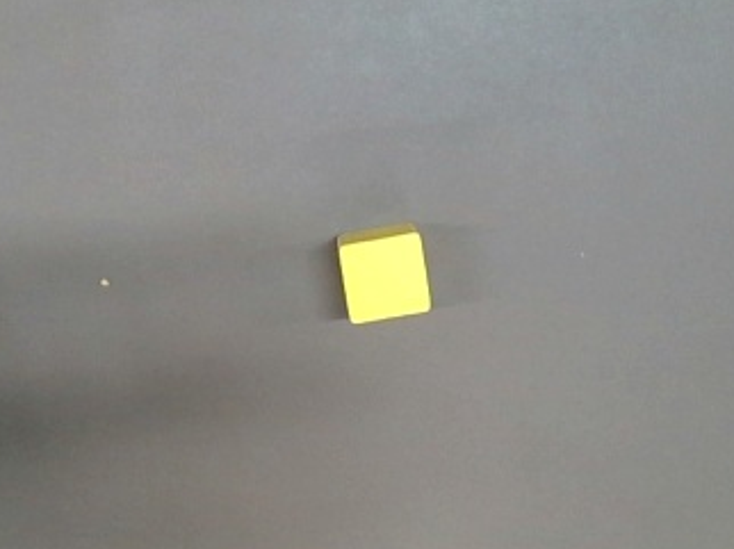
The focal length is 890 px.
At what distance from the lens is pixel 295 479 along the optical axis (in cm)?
60.7

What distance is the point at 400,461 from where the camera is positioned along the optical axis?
1.993 feet

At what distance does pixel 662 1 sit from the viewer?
55.6 cm

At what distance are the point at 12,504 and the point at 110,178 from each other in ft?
0.80

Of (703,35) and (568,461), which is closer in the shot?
(703,35)

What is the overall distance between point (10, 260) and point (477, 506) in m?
0.36

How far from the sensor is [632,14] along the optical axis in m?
0.56

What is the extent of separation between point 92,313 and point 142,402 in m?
0.07

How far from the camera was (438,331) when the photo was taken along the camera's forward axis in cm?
59.1

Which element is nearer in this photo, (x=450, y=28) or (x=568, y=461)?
(x=450, y=28)

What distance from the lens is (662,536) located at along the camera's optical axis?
0.63 m

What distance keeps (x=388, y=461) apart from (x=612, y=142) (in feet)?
0.84

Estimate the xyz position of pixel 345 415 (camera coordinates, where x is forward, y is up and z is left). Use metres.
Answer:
(0.600, -0.096, 0.016)

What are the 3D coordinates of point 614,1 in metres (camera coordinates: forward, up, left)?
(0.555, 0.168, -0.151)

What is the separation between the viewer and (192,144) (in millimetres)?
560

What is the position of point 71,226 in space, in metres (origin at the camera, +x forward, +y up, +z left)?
(0.566, 0.031, 0.194)

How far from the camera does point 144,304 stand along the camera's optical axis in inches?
22.78

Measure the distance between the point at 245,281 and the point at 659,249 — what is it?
27.0 centimetres

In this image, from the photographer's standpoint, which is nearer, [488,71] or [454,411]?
[488,71]

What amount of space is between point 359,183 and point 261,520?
244 mm

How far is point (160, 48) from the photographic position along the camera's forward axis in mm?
548
